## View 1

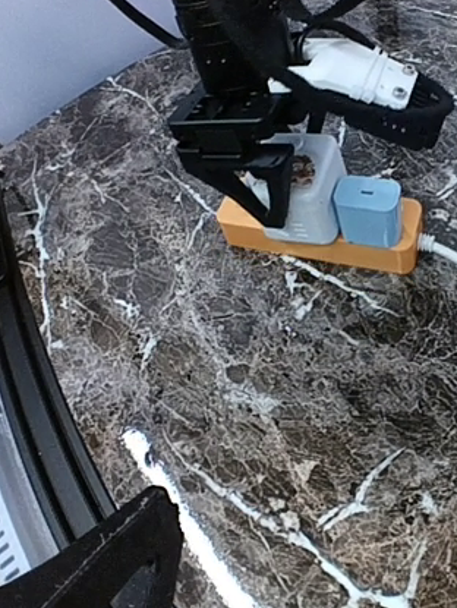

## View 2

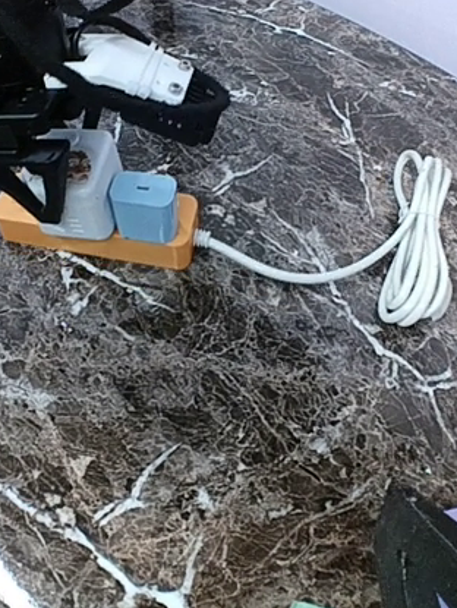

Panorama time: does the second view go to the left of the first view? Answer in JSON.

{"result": "no"}

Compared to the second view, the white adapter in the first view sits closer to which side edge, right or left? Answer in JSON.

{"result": "right"}

